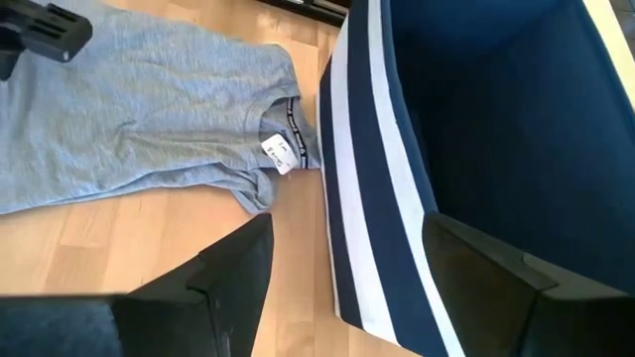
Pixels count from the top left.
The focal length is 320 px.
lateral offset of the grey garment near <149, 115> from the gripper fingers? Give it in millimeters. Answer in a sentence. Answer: The arm's lateral step to align the jaws with the grey garment near <149, 115> is 216 millimeters to the left.
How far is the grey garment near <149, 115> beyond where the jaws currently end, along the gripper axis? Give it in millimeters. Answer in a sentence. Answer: The grey garment near <149, 115> lies ahead of the gripper tips, along the gripper axis, by 296 millimeters.
